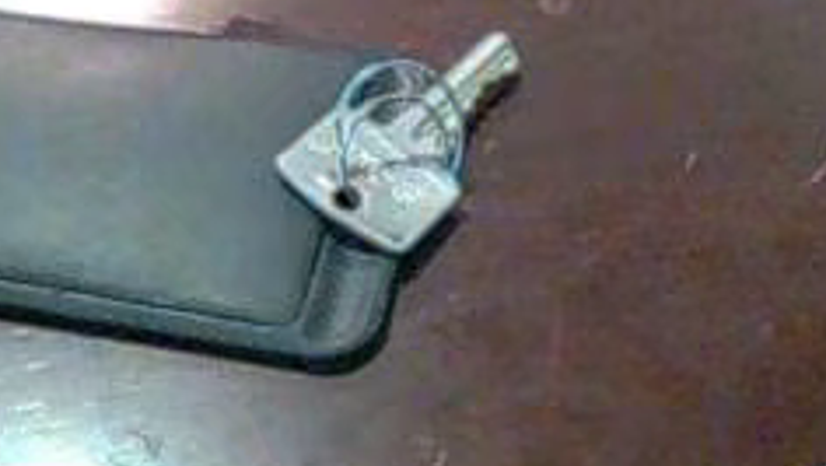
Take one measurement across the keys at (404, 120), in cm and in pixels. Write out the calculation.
Physical size ≈ 2.6 cm
Opposite edges: (355, 74), (464, 177)
Apparent size = √((464 − 355)² + (177 − 74)²) = 150 px
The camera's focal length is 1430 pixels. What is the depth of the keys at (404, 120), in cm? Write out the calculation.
Distance = focal length × physical size ÷ apparent size = 1430 × 2.6 ÷ 150 = 24.8 cm
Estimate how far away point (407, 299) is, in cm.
22.5
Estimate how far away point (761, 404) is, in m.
0.208
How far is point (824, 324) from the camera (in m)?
0.215
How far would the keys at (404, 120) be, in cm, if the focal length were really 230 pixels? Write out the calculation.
Distance = focal length × physical size ÷ apparent size = 230 × 2.6 ÷ 150 = 4.0 cm
